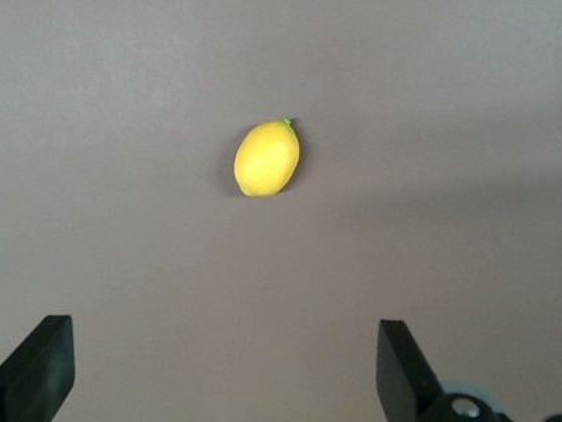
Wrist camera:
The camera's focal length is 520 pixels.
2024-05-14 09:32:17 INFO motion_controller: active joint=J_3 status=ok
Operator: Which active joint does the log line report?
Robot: The log line reports J_3 as the active joint.
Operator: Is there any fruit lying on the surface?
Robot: Yes, a lemon is lying on it.
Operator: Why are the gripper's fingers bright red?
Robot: They aren't red; the gripper's fingers are black.
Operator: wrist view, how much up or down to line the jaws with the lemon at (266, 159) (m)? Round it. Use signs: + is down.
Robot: -0.02
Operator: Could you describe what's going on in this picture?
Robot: A single yellow lemon with a bit of green at its tip rests on a plain greyish surface. Two dark gripper fingers reach in from the bottom left and bottom right, and nothing is held between them.
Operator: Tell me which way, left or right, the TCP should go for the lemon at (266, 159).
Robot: right
